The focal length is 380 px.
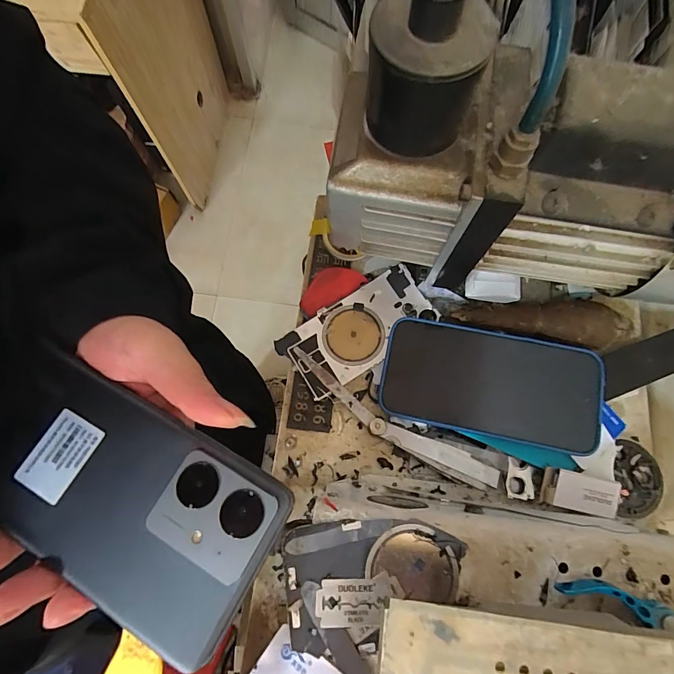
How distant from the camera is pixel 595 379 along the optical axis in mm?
284

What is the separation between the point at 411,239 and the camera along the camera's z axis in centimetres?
25.9

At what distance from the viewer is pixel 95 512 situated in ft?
0.565

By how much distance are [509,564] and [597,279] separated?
19.5 cm

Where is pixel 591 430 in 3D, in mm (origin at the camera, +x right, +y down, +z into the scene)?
(189, 70, 275)

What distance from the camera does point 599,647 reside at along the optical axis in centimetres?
16.0

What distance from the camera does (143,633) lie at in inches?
6.03

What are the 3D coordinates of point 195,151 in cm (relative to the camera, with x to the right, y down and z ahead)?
(-50.1, -65.8, 136.7)

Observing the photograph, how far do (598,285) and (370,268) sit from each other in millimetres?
179

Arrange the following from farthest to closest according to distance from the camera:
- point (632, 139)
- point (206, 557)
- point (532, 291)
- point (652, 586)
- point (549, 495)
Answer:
point (532, 291), point (549, 495), point (652, 586), point (632, 139), point (206, 557)

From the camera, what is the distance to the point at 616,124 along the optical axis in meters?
0.179

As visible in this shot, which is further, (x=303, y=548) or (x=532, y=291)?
(x=532, y=291)

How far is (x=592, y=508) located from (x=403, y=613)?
19.6cm

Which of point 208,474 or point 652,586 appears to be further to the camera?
point 652,586

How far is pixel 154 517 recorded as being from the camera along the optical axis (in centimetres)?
16.7

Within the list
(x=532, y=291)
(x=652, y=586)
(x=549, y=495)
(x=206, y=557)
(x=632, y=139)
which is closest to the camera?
(x=206, y=557)

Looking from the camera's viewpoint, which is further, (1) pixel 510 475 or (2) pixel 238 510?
(1) pixel 510 475

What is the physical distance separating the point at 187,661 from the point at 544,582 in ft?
0.617

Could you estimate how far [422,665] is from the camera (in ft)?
0.522

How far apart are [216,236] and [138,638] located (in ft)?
5.008

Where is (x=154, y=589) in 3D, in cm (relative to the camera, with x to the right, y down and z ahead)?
(-7.5, 10.3, 15.8)

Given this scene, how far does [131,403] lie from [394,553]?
6.45 inches

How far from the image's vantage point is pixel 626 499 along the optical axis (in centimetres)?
29.2
